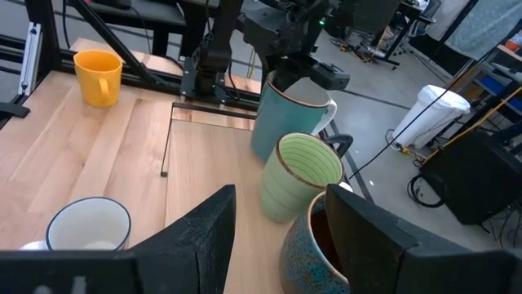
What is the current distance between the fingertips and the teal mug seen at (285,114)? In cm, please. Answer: 25.1 cm
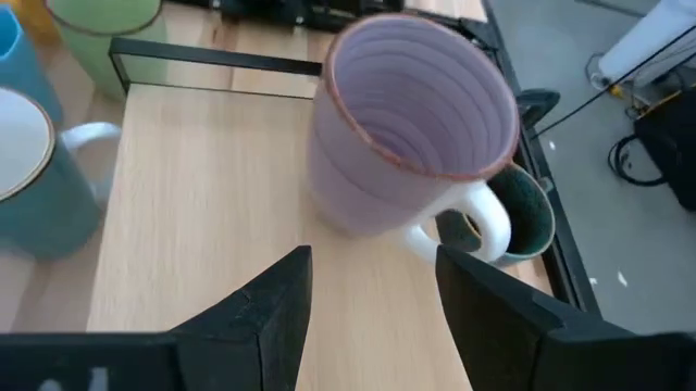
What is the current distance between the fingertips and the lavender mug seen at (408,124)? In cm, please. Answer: 11.3 cm
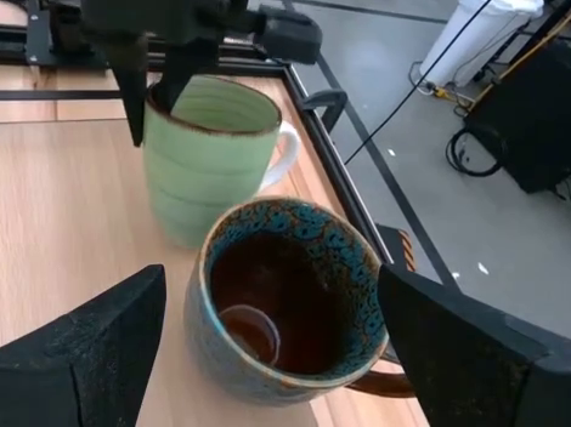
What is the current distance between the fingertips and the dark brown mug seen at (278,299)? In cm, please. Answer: 16.8 cm
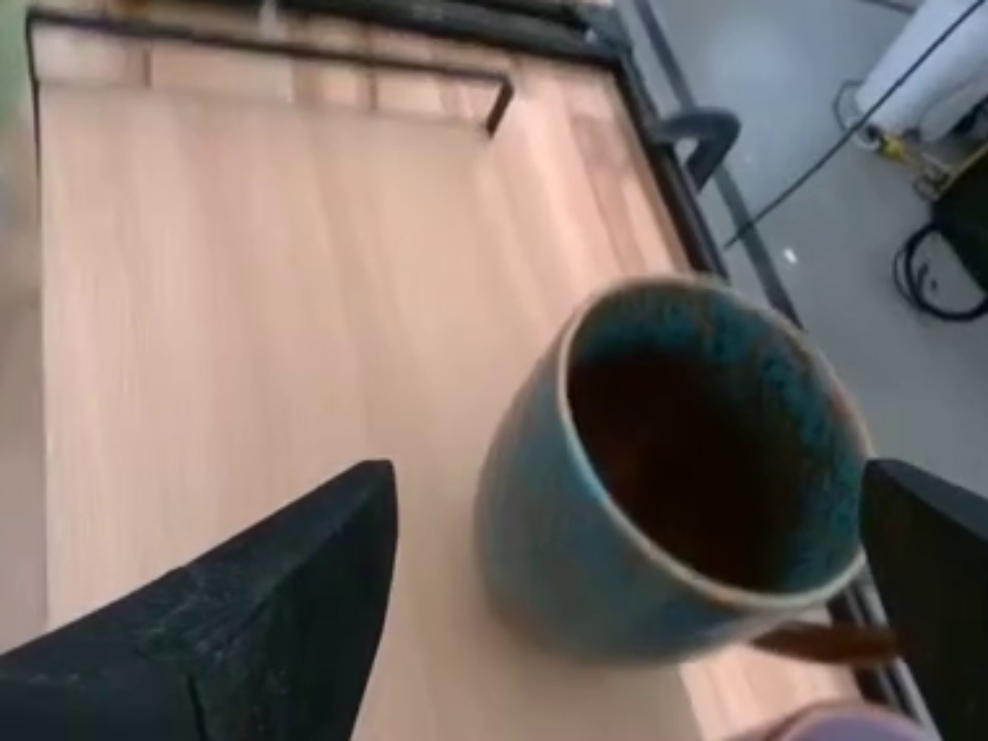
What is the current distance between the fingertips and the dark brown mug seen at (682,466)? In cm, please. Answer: 18.6 cm
